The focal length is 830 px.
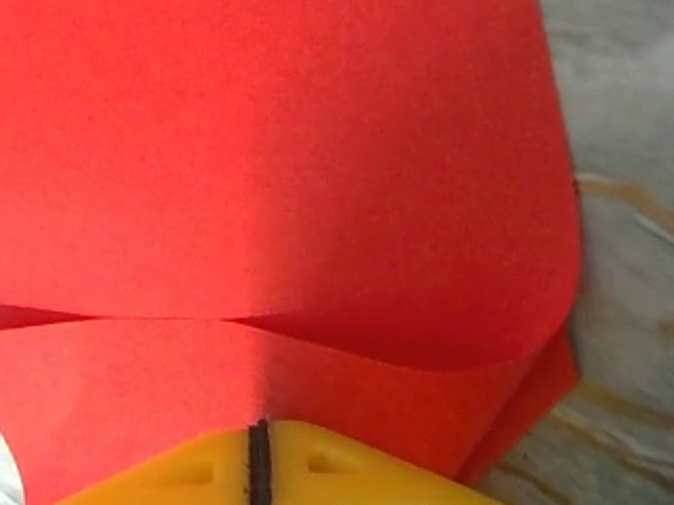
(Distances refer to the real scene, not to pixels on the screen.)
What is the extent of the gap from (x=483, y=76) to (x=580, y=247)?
15 millimetres

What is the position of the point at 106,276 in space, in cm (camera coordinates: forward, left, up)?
(10.5, 3.0, -0.3)

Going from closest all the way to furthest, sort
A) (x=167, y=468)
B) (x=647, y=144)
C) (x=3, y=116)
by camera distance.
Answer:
(x=647, y=144), (x=167, y=468), (x=3, y=116)

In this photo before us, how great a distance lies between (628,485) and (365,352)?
1.01 inches

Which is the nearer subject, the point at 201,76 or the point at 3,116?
the point at 201,76

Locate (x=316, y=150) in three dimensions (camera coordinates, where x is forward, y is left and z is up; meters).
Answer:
(0.078, 0.002, 0.010)

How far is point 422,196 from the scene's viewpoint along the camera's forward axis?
74 mm

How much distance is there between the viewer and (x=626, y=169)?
0.207 feet

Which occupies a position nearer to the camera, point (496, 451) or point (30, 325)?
point (496, 451)

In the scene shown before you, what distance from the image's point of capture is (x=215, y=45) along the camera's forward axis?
0.080 m

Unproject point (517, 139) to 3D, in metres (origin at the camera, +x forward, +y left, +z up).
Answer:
(0.066, -0.014, 0.009)

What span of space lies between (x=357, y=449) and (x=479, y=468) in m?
0.012

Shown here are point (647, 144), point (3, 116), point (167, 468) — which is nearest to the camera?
point (647, 144)

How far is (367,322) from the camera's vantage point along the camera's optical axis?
83 mm

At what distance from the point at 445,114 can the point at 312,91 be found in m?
0.013

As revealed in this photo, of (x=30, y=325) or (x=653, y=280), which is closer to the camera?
(x=653, y=280)

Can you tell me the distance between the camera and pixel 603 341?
0.070m

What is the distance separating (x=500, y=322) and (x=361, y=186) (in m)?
0.017

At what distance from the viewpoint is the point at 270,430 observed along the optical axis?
91 mm

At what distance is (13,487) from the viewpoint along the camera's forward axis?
144 millimetres

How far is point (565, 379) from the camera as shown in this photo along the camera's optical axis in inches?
2.87

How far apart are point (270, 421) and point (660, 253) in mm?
47

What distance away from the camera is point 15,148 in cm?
10.6
